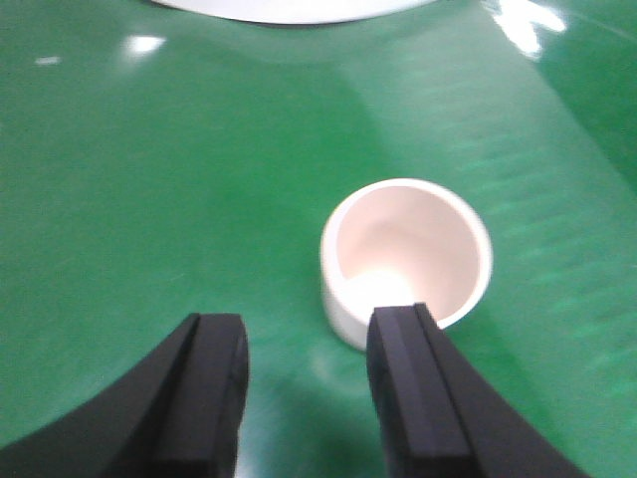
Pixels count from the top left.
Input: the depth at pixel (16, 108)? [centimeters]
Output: ~39.7 centimeters
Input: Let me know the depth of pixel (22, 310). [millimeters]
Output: ~321 millimeters
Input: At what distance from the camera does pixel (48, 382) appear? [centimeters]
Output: ~30.1 centimeters
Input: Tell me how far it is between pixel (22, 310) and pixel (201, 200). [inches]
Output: ~5.3 inches
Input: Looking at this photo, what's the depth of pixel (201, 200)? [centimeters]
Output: ~36.2 centimeters
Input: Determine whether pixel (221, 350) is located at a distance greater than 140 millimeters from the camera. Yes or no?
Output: no
